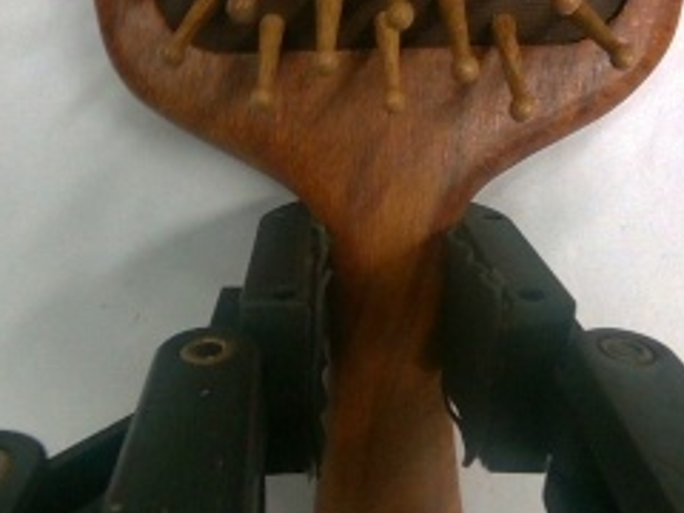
| pixel of the wooden hairbrush | column 389, row 64 |
| sensor-to-spot at column 494, row 340 distance (inches) | 2.7 |
| estimated depth of the spot at column 588, row 44 (inches) | 3.0 |
